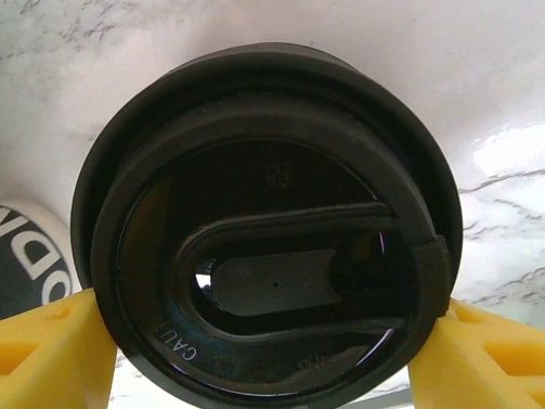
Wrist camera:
> the black lid at (x=270, y=258) relative to the jaws, all three axes please
(in millimetres) Digits only. Positive means right and down and forward.
[+2, -18, -3]
